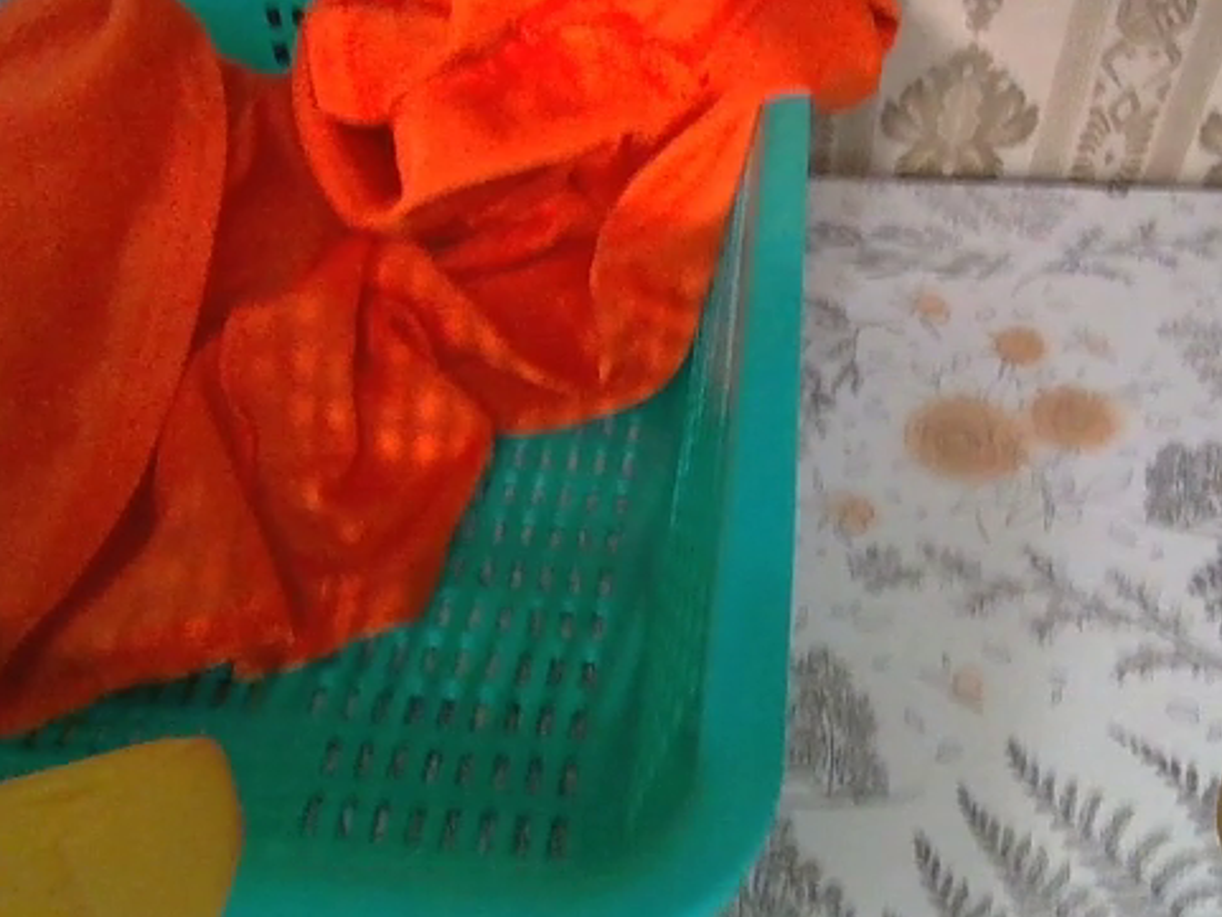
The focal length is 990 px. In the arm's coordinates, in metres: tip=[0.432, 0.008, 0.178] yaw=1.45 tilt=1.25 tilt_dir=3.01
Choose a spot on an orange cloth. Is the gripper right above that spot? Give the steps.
Orange cloth: pixel (222, 318)
Where the gripper would land: below the picture
Gap right in the picture ≈ -0.151 m
Gap up in the picture ≈ 0.198 m
Picture right, in the arm's axes = (cos(yaw), sin(yaw)) = (cos(1.45), sin(1.45)) = (0.121, 0.993)
Picture up, in the arm's axes = (-sin(yaw), cos(yaw)) = (-0.993, 0.121)
Move = gap right × picture right + gap up × picture up = -0.151 × (0.121, 0.993) + 0.198 × (-0.993, 0.121) = (-0.215, -0.126) m
New position = tip + move = (0.432, 0.008) + (-0.215, -0.126) = (0.217, -0.118) m
Length of the move = √((-0.215)² + (-0.126)²) = 0.249 m
Lined up (within 0.02 m)? 0.249 ≥ 0.02, so no
